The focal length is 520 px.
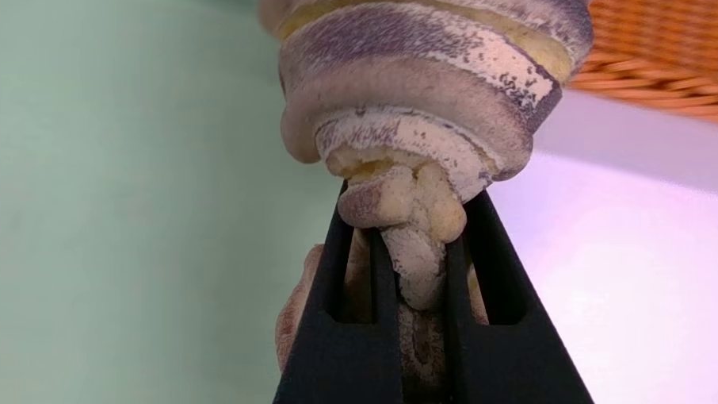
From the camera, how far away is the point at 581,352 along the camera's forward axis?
265mm

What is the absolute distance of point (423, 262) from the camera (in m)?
0.088

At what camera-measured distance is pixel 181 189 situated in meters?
0.266

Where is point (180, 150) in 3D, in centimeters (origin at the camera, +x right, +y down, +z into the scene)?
(-9.3, -2.7, 26.8)

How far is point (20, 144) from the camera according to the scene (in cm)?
26.7

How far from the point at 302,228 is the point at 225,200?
1.67 inches

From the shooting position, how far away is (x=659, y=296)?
0.268 meters

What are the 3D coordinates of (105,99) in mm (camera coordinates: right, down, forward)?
(-134, -54, 269)

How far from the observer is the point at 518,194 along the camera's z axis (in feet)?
0.887

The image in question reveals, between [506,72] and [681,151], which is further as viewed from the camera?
[681,151]

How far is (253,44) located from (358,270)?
21.1 centimetres

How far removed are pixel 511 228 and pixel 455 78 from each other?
196mm

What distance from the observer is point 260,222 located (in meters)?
0.266

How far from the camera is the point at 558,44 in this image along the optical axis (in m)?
0.095

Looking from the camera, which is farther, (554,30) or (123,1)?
(123,1)

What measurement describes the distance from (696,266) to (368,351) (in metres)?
0.262

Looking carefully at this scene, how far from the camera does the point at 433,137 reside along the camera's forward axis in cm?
8.9

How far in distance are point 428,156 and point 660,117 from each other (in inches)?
9.48

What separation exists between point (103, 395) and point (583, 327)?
246 mm

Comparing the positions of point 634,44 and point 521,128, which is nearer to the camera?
point 521,128

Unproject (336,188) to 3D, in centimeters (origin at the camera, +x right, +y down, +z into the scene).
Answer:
(-1.2, -0.7, 26.7)
